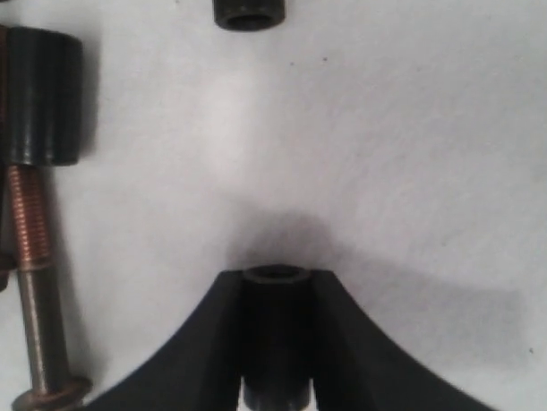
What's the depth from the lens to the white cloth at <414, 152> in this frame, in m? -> 0.108 m
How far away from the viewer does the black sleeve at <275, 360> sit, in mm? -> 102 mm
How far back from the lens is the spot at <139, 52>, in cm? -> 10.9 cm
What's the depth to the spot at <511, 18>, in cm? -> 10.1 cm
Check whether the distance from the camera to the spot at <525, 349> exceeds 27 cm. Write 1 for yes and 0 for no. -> 0
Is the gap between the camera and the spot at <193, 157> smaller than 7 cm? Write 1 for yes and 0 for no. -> 0
